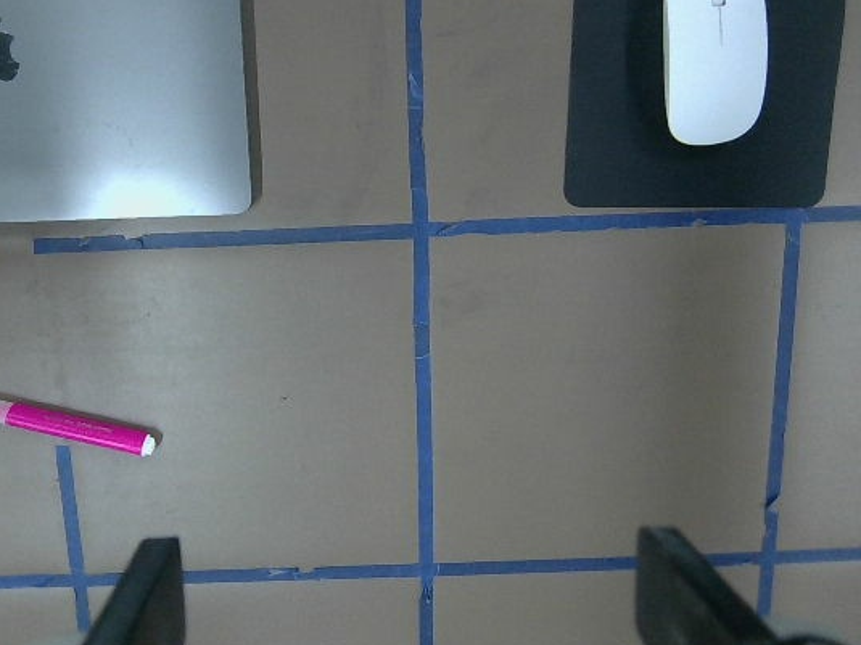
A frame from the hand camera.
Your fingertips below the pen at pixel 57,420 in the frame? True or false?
True.
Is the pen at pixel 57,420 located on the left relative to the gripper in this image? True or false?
True.
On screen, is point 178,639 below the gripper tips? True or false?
True.
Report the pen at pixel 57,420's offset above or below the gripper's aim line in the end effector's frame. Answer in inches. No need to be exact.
3 inches down.
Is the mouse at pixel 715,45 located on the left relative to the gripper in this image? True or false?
False.
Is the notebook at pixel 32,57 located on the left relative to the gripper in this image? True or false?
True.
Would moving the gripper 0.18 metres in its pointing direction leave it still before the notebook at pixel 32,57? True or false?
True.
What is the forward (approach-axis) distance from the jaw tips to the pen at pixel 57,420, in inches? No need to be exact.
13 inches.
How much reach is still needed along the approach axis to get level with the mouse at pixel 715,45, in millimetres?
290 millimetres.
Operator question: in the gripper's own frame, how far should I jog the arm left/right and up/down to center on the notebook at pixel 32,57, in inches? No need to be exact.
8 inches left / 7 inches up.
